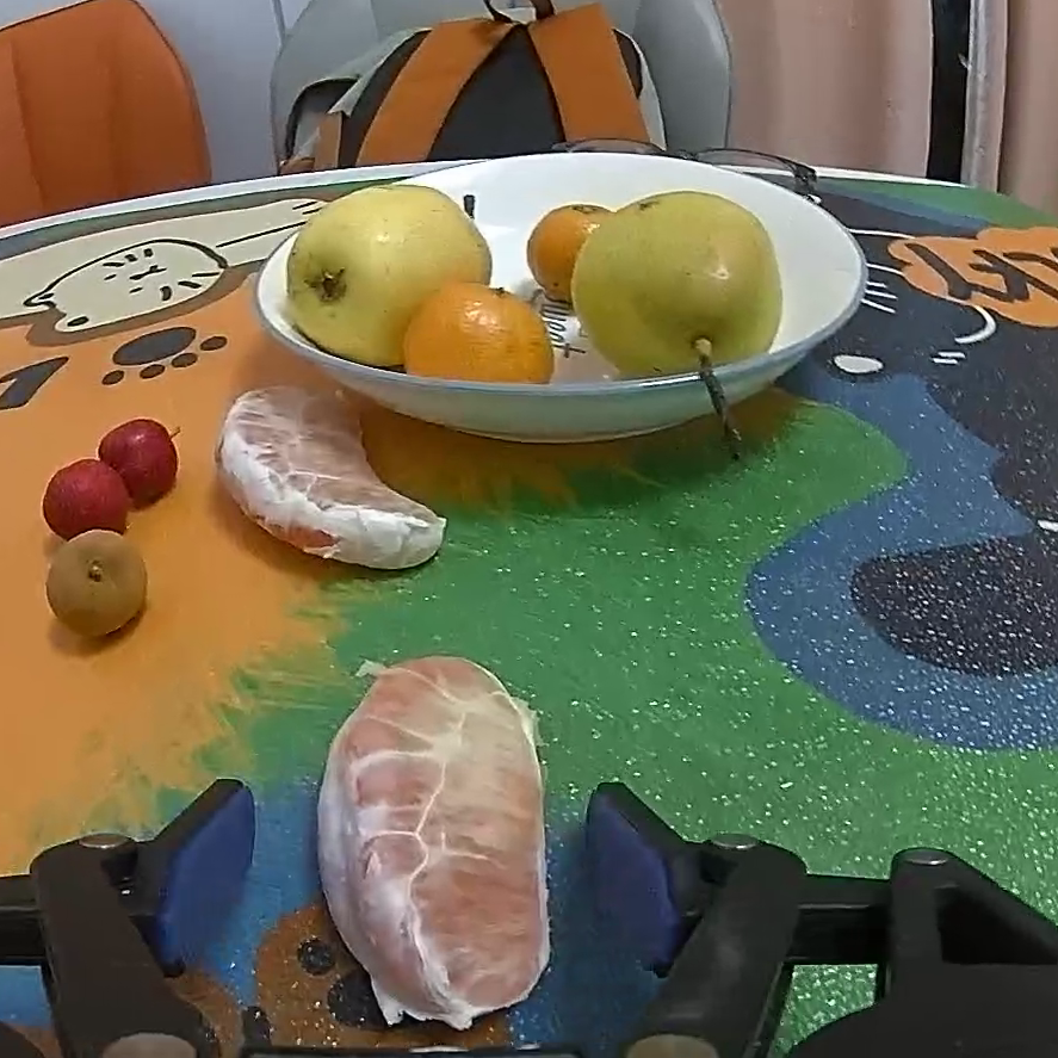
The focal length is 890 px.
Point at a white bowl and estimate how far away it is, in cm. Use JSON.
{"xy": [821, 265], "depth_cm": 26.2}
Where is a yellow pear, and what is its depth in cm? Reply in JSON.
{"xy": [675, 270], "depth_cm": 21.3}
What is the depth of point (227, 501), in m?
0.27
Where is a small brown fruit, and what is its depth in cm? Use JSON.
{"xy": [99, 582], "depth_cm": 21.6}
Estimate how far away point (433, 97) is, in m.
0.70
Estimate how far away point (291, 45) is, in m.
0.80
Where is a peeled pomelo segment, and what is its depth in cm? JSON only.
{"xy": [291, 458], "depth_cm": 24.1}
